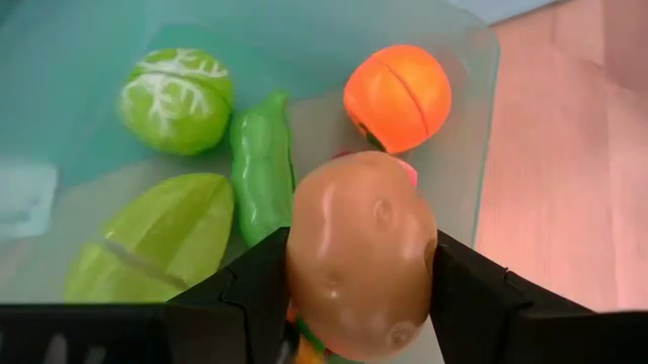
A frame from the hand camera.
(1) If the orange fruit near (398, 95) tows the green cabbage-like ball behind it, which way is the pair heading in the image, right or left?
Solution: right
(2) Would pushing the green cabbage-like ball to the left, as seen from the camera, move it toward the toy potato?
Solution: no
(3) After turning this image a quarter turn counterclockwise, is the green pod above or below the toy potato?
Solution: below
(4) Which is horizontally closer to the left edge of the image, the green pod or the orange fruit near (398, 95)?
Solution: the green pod
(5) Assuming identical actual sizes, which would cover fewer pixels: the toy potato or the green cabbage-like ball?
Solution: the green cabbage-like ball
